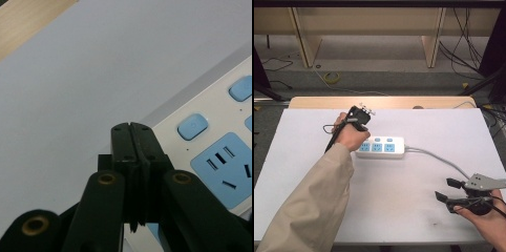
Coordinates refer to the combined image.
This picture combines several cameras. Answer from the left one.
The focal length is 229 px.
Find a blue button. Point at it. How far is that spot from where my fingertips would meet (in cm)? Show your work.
Where the fingertips would meet: pixel (130, 141), depth ≈ 11.4 cm
Blue button: pixel (192, 126), depth ≈ 14.5 cm
Forward = object depth - fingertip depth = 14.5 - 11.4 = 3.1 cm
Right of the fingertips ≈ 4.2 cm
Down from the fingertips ≈ -0.7 cm
Straight-line distance = √(forward² + right² + down²) = √(3.1² + 4.2² + (-0.7)²) = 5.3 cm
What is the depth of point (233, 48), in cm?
19.1
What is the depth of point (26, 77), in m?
0.224
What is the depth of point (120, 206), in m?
0.061
